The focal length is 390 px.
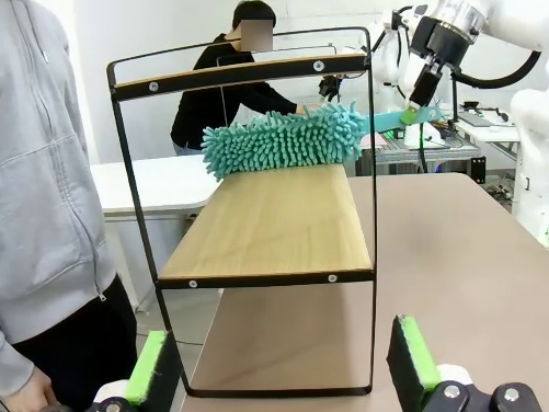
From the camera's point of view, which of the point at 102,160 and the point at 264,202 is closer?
the point at 264,202

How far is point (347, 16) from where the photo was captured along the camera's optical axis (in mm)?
3048

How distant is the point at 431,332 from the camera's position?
1.541 feet

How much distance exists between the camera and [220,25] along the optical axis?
3134mm

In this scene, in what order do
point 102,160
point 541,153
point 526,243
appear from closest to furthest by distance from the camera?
point 526,243, point 541,153, point 102,160

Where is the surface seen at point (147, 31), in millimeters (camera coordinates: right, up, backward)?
(-853, 1205, -2436)

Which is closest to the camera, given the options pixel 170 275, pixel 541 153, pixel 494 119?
pixel 170 275

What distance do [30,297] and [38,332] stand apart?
54mm

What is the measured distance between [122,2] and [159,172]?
135.3 centimetres

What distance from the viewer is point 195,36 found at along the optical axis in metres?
3.172

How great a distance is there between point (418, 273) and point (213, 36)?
309.4 cm

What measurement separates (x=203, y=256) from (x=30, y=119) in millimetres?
315

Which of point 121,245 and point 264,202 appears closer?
point 264,202

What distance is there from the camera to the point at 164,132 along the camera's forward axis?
2517mm

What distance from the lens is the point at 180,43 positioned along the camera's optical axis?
3095mm

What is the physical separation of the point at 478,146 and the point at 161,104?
1.940 m

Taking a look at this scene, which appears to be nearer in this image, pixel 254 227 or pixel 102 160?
pixel 254 227

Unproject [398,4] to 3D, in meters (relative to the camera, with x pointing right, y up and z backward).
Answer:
(1.056, 1.713, -2.967)

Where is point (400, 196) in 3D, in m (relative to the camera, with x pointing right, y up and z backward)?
(0.304, 0.025, -0.923)

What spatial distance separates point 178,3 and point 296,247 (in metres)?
3.338

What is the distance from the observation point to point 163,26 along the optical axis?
8.956 ft

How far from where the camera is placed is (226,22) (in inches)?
123.00

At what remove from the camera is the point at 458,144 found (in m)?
1.906
